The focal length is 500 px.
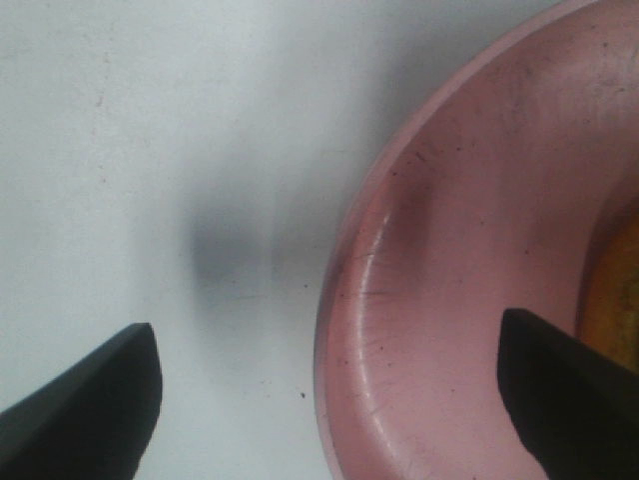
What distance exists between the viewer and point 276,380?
172 millimetres

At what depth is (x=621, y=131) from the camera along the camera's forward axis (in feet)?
0.501

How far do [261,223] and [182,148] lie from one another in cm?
3.3

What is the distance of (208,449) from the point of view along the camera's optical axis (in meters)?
0.176

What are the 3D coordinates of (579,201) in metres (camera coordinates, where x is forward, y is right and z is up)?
(0.158, 0.081, 0.006)

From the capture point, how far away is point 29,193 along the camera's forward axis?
0.479ft

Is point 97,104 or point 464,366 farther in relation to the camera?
point 464,366

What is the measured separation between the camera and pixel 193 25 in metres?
0.141

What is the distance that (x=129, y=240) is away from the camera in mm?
153

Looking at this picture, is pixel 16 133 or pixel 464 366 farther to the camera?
pixel 464 366

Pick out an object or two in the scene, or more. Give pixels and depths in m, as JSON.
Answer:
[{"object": "burger", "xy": [621, 289], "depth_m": 0.154}, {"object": "round pink plate", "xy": [448, 300], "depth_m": 0.162}]

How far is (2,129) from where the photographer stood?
5.55 inches

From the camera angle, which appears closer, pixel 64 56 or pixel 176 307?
pixel 64 56

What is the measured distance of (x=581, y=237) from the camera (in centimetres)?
16.0

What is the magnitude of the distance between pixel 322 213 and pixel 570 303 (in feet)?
0.282

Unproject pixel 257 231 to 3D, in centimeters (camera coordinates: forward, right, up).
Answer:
(15.8, -2.0, -0.3)

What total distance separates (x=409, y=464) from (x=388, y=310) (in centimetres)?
5.8
